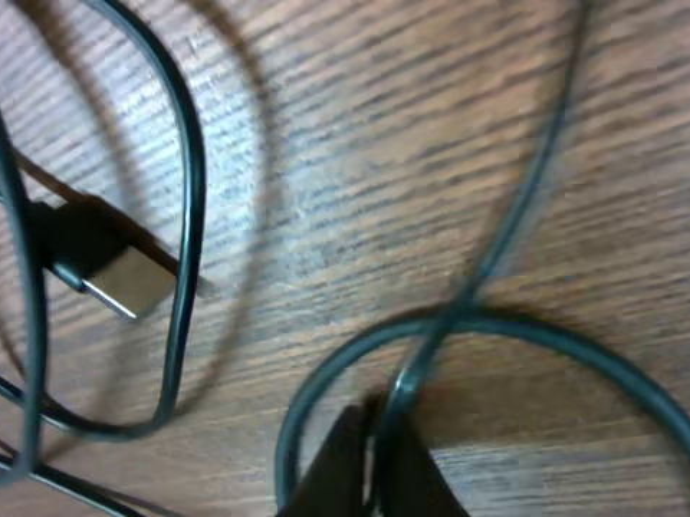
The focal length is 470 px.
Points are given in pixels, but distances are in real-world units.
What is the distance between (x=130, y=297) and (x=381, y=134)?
0.063m

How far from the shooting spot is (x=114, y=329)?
4.59 inches

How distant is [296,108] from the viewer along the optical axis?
0.083m

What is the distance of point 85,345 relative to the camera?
0.401 ft

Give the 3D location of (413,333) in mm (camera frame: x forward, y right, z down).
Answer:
(89, 13, 14)

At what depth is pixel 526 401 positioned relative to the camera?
85 millimetres

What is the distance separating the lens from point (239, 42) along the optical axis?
0.271 ft

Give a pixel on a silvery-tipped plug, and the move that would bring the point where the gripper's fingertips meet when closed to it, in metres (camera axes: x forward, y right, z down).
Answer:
(115,273), offset (0.007, -0.055, -0.031)

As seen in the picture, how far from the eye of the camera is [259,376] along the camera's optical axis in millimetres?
106

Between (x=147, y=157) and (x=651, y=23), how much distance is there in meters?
0.090

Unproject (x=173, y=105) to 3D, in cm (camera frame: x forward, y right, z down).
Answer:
(8.9, -3.2, -2.9)

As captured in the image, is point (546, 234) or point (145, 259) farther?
point (145, 259)

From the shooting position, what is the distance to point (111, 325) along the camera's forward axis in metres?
0.117

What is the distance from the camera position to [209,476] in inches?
4.83

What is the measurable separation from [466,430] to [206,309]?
61mm

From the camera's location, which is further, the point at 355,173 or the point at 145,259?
the point at 145,259

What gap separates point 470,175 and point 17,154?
10.0 cm

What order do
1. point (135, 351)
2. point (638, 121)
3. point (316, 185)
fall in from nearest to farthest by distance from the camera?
point (638, 121) < point (316, 185) < point (135, 351)
